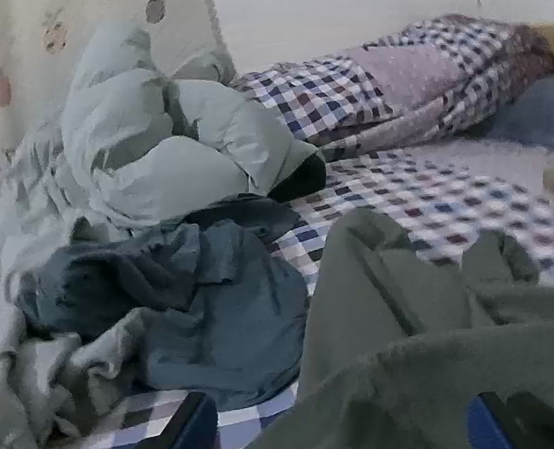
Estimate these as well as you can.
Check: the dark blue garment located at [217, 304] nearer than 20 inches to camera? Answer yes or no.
Yes.
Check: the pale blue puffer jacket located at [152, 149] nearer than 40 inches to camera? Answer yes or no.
Yes.
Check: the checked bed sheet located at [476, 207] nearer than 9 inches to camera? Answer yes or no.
No.
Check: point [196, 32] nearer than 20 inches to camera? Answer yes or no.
No.
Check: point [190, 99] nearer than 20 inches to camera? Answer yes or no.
No.
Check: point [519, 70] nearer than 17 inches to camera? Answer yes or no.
No.
